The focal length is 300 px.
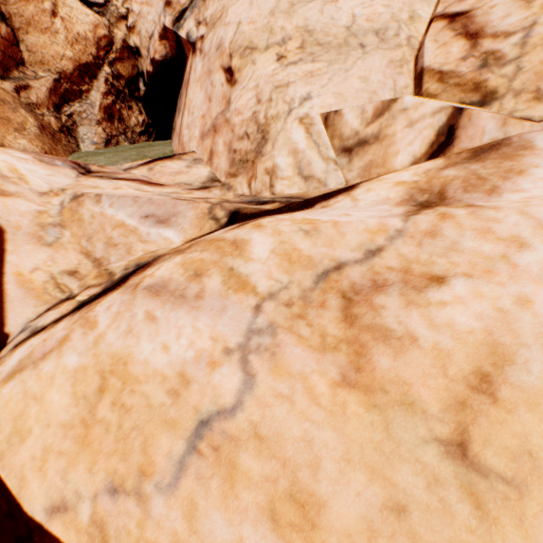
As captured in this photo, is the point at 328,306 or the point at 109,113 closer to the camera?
the point at 328,306

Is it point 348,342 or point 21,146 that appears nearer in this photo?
point 348,342

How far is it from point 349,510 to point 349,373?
0.97 metres

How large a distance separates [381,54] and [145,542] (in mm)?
9806

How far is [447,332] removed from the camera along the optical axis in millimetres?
2624

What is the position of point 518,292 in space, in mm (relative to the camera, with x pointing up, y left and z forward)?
(-175, -2042, 2590)

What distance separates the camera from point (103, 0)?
13924 mm

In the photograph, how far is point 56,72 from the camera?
12860 millimetres

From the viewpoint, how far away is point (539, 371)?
2.26 metres

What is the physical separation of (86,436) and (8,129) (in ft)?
42.4

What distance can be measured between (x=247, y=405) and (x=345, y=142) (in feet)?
17.9

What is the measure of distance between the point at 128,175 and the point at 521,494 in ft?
32.9

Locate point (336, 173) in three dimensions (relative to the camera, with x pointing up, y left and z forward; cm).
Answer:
(196, -130, 617)

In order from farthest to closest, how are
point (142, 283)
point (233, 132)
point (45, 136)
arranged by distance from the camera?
point (45, 136) → point (233, 132) → point (142, 283)

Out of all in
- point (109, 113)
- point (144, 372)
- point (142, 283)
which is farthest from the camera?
point (109, 113)

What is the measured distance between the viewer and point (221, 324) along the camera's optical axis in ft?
11.0

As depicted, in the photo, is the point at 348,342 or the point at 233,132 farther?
the point at 233,132

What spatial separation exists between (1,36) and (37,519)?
53.0ft

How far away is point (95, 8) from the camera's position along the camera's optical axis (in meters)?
13.8

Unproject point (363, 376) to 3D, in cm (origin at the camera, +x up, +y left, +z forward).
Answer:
(-92, -80, 268)

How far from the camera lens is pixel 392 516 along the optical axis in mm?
2096

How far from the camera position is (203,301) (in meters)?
3.60

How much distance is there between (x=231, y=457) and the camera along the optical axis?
2.50 metres
